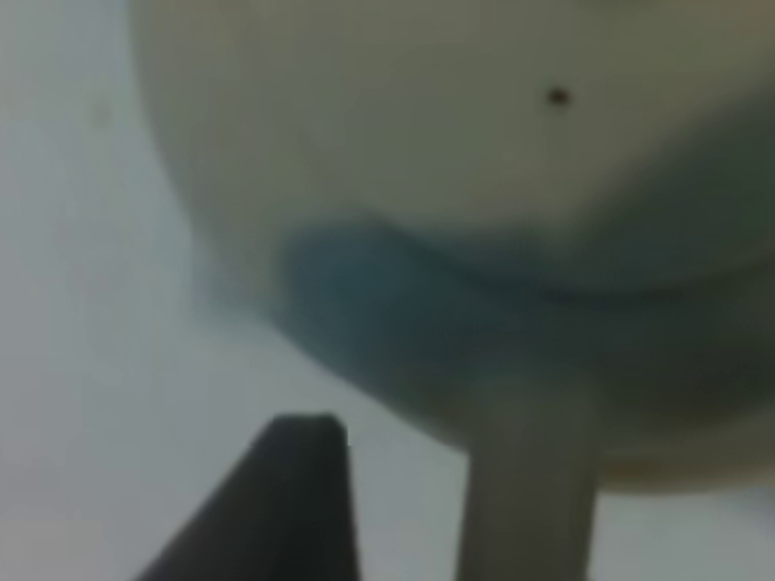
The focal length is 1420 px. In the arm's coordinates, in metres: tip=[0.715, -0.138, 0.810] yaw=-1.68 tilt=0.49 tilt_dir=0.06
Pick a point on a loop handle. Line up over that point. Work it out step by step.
Loop handle: at (528, 516)
Where the gripper would land: (532, 467)
Gap right in the picture ≈ 0.000 m
Gap up in the picture ≈ -0.003 m
Picture right, in the arm's axes = (cos(yaw), sin(yaw)) = (cos(-1.68), sin(-1.68)) = (-0.109, -0.994)
Picture up, in the arm's axes = (-sin(yaw), cos(yaw)) = (0.994, -0.109)
Move = gap right · picture right + gap up · picture up = 0.000 · (-0.109, -0.994) + (-0.003) · (0.994, -0.109) = (-0.003, 0.000) m
New position = tip + move = (0.715, -0.138) + (-0.003, 0.000) = (0.712, -0.138) m
Length of the move = √((-0.003)² + 0.000²) = 0.003 m
Already lined up (within 0.02 m)? 0.003 < 0.02, so yes
